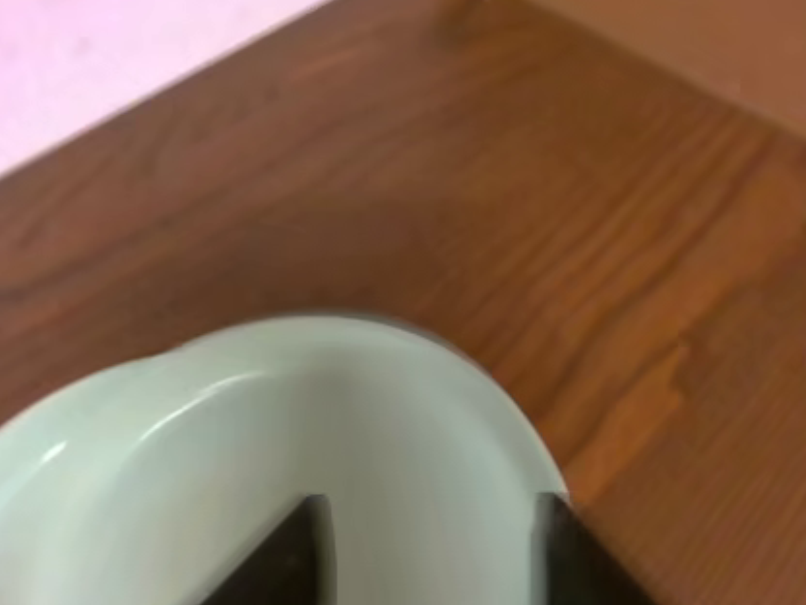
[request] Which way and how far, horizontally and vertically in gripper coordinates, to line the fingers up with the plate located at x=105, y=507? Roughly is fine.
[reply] left: 12 centimetres, down: 9 centimetres
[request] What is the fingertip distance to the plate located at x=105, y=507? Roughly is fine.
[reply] 19 centimetres
